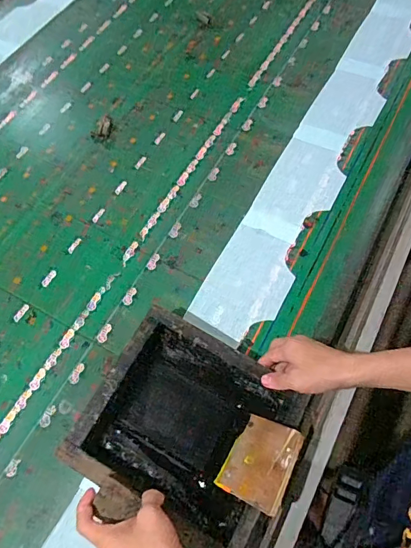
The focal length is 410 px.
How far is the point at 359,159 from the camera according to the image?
0.819 m

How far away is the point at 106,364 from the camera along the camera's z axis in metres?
0.654

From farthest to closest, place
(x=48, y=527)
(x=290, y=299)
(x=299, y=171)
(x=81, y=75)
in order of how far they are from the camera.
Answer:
(x=81, y=75) > (x=299, y=171) > (x=290, y=299) > (x=48, y=527)

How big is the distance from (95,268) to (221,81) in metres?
0.526

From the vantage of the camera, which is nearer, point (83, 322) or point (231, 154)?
point (83, 322)

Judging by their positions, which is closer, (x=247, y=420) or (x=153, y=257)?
(x=247, y=420)

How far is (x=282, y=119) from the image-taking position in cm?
88.3

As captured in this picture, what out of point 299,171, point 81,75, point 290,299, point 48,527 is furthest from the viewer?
point 81,75

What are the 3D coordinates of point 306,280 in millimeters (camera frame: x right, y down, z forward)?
(174, 11, 708)

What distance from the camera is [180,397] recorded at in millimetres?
606

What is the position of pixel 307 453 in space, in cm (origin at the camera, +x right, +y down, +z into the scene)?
(14.8, 26.0, 58.9)

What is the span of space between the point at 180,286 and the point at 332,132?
18.01 inches

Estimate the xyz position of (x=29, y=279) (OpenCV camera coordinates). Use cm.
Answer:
(-31.7, 1.0, 74.3)

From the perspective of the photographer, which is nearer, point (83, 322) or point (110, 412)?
point (110, 412)

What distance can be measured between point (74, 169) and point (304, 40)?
62.9cm

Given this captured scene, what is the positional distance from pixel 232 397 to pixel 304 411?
10.8 cm

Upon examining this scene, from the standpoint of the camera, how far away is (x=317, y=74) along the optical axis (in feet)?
3.051

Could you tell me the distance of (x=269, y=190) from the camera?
0.788m

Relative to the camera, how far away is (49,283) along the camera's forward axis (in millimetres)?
736

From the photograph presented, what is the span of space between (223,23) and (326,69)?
0.286 meters

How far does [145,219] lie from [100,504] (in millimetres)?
478

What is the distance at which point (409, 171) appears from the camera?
86.9 cm

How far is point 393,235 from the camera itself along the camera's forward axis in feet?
2.482
